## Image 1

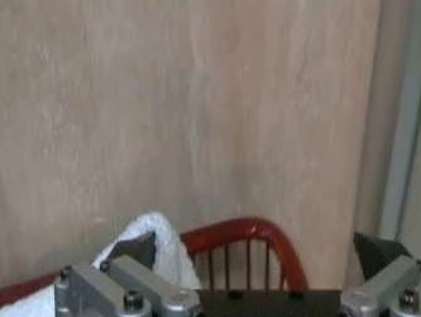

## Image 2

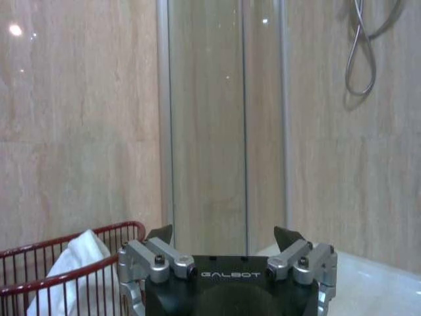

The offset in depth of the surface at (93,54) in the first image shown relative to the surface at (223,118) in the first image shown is -2.1 inches.
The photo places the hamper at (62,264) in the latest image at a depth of 20.4 inches.
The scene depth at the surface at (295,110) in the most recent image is 50.8 inches.
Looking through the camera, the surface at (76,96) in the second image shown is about 25.1 inches away.
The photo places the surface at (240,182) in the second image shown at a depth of 21.4 inches.
